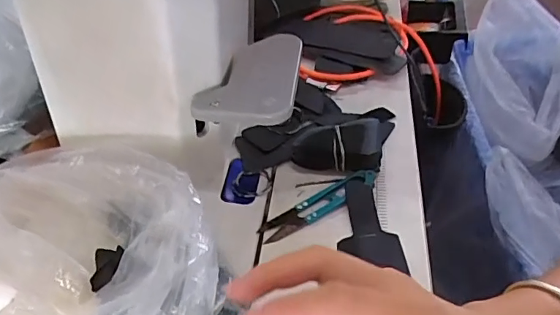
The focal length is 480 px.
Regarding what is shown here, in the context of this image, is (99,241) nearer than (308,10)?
Yes

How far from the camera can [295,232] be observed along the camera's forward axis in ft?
1.191

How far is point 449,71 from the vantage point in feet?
2.592

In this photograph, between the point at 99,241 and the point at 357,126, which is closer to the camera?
the point at 99,241

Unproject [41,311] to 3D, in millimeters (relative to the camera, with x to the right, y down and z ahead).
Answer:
(-134, 86, 264)

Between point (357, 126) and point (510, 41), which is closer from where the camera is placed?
point (357, 126)

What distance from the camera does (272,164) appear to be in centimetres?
42.4

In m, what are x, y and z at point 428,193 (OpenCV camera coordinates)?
(0.200, 0.048, 0.667)

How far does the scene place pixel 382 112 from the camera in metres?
0.463

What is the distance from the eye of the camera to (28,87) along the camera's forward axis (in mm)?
370

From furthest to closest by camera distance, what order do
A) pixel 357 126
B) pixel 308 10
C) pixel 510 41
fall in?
1. pixel 510 41
2. pixel 308 10
3. pixel 357 126

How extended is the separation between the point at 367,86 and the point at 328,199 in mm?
162

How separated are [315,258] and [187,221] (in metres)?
0.099

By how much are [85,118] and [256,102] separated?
0.436 ft

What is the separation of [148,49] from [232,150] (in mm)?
152

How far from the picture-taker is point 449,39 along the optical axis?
0.737 m

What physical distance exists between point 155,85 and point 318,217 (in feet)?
0.510

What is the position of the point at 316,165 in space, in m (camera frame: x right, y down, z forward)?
(0.031, 0.007, 0.408)

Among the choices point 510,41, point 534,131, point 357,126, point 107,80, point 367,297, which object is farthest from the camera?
point 510,41

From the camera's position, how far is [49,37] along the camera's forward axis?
31.3 cm

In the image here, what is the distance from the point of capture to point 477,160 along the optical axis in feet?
2.166

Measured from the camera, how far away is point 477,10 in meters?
1.814

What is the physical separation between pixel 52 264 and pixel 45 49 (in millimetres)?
144
